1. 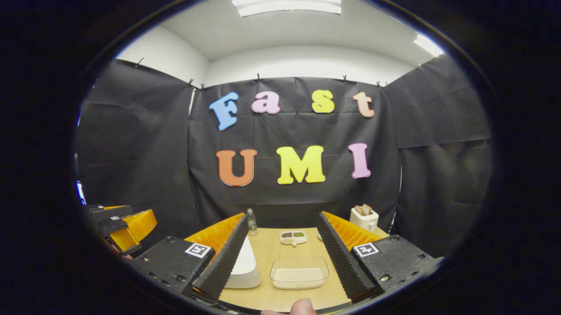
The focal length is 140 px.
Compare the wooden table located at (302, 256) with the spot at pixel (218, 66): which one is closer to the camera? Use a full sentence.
Between the wooden table located at (302, 256) and the spot at pixel (218, 66), the one closer to the camera is the wooden table located at (302, 256).
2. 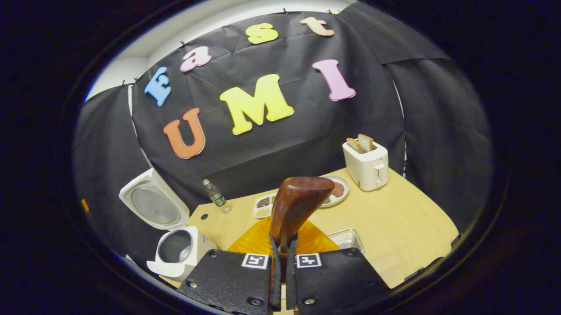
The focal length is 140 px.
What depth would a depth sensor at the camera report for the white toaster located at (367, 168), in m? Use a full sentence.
From where the picture was taken, the white toaster located at (367, 168) is about 0.42 m away.
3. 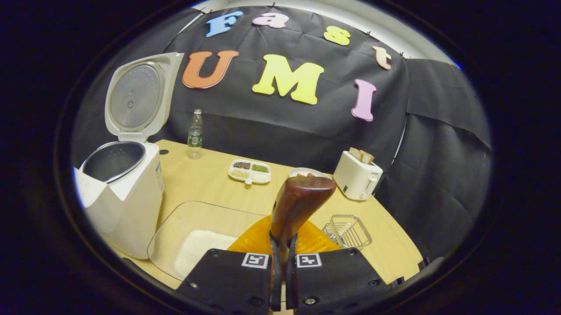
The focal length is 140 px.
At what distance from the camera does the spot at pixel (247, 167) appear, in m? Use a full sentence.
The depth of the spot at pixel (247, 167) is 0.53 m.
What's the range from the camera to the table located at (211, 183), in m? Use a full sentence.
From the lens, the table located at (211, 183) is about 0.39 m away.
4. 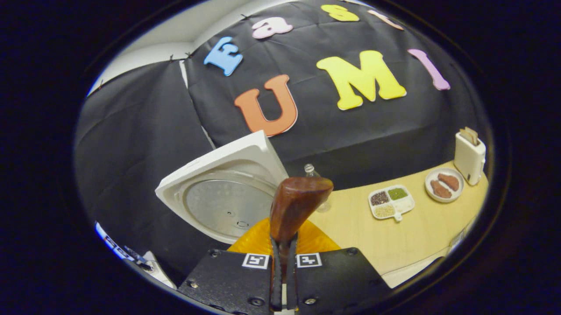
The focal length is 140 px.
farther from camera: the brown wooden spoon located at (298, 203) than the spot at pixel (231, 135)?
no
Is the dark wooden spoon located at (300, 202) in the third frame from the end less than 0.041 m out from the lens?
no
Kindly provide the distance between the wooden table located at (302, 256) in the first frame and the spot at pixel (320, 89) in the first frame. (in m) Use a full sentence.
The distance of the wooden table located at (302, 256) in the first frame from the spot at pixel (320, 89) in the first frame is about 1.40 m.
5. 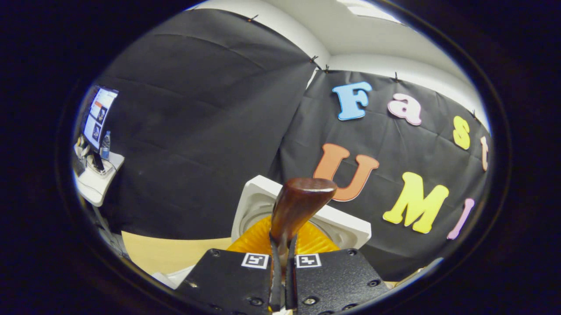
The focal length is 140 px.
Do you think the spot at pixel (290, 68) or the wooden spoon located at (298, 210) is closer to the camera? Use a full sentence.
Comparing how far the spot at pixel (290, 68) and the wooden spoon located at (298, 210) are from the camera, the nearer is the wooden spoon located at (298, 210).
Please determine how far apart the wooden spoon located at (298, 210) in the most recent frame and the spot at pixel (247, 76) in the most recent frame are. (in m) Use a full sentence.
From the wooden spoon located at (298, 210) in the most recent frame to the spot at pixel (247, 76) in the most recent frame it is 1.00 m.
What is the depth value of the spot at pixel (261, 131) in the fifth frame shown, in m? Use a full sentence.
The distance between the lens and the spot at pixel (261, 131) in the fifth frame shown is 0.80 m.
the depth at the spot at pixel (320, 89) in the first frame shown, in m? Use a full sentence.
The spot at pixel (320, 89) in the first frame shown appears at a camera distance of 1.07 m.
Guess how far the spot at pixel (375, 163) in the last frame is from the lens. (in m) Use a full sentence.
From where the picture was taken, the spot at pixel (375, 163) in the last frame is about 0.59 m away.
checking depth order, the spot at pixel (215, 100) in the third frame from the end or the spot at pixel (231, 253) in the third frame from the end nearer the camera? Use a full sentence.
Between the spot at pixel (215, 100) in the third frame from the end and the spot at pixel (231, 253) in the third frame from the end, the one that comes first in depth is the spot at pixel (231, 253) in the third frame from the end.
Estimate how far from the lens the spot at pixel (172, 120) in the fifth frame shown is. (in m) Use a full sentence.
The camera depth at the spot at pixel (172, 120) in the fifth frame shown is 0.61 m.
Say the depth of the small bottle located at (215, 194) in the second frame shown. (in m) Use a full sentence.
The small bottle located at (215, 194) in the second frame shown appears at a camera distance of 0.59 m.
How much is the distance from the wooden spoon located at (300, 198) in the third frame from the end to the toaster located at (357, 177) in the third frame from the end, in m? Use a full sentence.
Going straight from the wooden spoon located at (300, 198) in the third frame from the end to the toaster located at (357, 177) in the third frame from the end covers 0.47 m.
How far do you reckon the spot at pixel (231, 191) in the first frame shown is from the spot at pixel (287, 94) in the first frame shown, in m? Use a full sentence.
The spot at pixel (231, 191) in the first frame shown and the spot at pixel (287, 94) in the first frame shown sit about 1.00 m from each other.
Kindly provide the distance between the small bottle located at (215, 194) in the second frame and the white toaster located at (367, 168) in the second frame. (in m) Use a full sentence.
Taking depth into account, the small bottle located at (215, 194) in the second frame and the white toaster located at (367, 168) in the second frame are 0.65 m apart.
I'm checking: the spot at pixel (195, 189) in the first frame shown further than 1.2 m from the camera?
no
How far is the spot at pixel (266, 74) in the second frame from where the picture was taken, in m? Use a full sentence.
Seen from the camera, the spot at pixel (266, 74) in the second frame lies at a depth of 0.65 m.
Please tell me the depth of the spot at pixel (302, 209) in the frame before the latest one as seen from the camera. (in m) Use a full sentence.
The image puts the spot at pixel (302, 209) in the frame before the latest one at a depth of 0.08 m.
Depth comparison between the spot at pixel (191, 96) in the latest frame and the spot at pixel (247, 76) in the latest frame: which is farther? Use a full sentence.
Depth comparison of the spot at pixel (191, 96) in the latest frame and the spot at pixel (247, 76) in the latest frame: the farther is the spot at pixel (247, 76) in the latest frame.
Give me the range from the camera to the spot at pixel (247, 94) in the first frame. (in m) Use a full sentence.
The spot at pixel (247, 94) in the first frame lies at roughly 1.05 m from the camera.
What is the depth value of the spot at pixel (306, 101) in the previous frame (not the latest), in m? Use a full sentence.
Judging by eye, the spot at pixel (306, 101) in the previous frame (not the latest) is 0.57 m from the camera.
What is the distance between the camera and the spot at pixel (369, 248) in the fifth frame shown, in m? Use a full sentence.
The z-distance from the camera to the spot at pixel (369, 248) in the fifth frame shown is 0.44 m.
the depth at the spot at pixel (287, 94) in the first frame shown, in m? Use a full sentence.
The distance between the lens and the spot at pixel (287, 94) in the first frame shown is 1.06 m.
